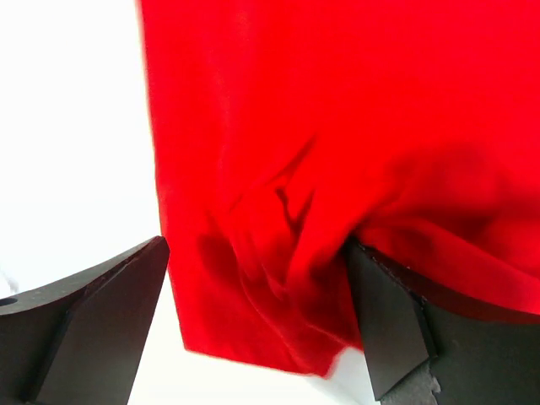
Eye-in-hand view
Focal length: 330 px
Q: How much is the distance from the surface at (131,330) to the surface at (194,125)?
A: 9.4cm
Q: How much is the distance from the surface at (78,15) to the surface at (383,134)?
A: 18.8cm
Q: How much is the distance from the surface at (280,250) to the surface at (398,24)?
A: 9.9cm
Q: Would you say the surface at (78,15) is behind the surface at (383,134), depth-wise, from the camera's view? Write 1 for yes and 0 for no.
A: 1
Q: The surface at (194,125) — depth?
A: 15.8cm
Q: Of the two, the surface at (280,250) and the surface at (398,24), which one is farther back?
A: the surface at (280,250)
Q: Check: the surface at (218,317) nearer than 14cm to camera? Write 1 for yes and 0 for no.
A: 0
